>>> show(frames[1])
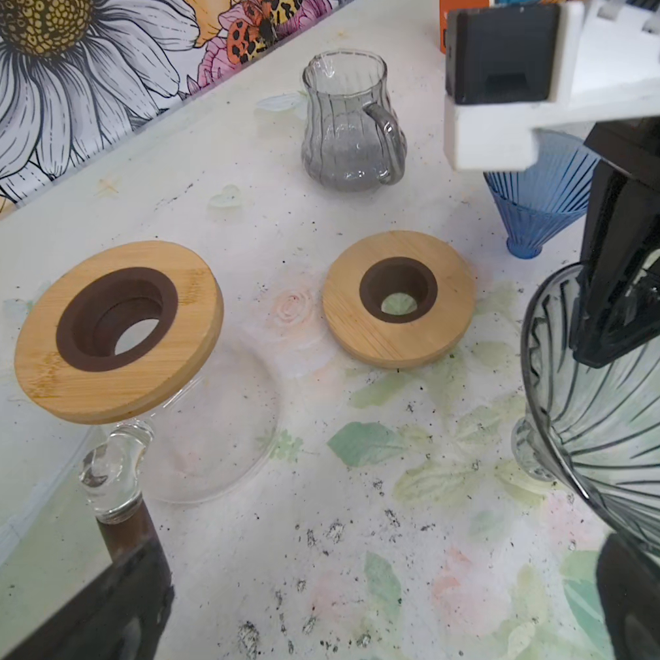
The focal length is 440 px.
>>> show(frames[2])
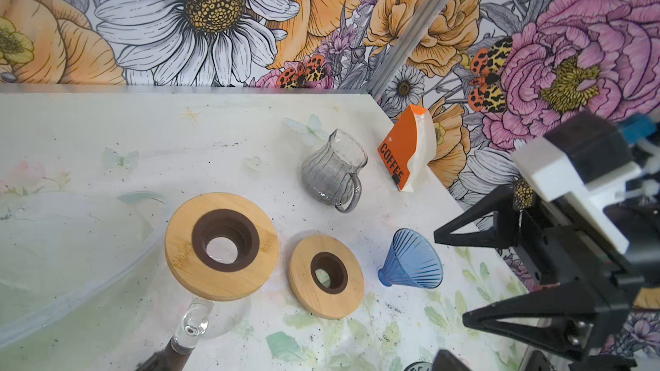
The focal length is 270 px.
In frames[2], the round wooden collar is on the left.
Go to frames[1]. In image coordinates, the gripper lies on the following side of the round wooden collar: right.
